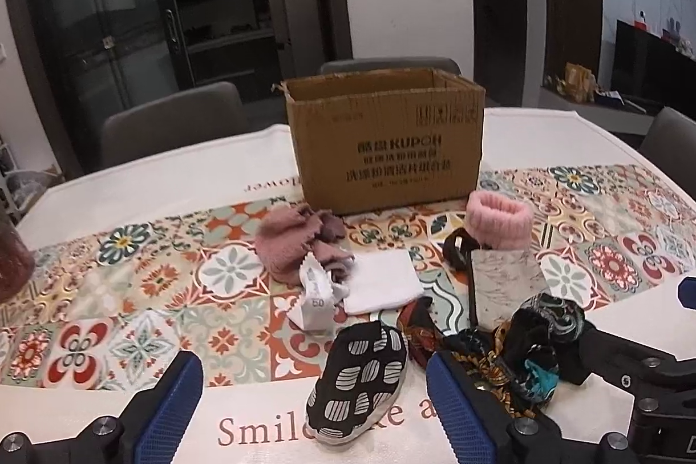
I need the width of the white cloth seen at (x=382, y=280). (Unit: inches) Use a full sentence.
Measured across, the white cloth seen at (x=382, y=280) comes to 2.8in.

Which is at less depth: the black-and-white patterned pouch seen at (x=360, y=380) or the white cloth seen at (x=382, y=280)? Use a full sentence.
Between the white cloth seen at (x=382, y=280) and the black-and-white patterned pouch seen at (x=360, y=380), the nearer to the camera turns out to be the black-and-white patterned pouch.

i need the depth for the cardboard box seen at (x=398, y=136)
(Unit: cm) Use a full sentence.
Along the camera's viewing axis, the cardboard box seen at (x=398, y=136) is 37.0cm out.

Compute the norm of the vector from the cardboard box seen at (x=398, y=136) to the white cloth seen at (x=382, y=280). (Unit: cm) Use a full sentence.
The Euclidean distance from the cardboard box seen at (x=398, y=136) to the white cloth seen at (x=382, y=280) measures 16.4cm.

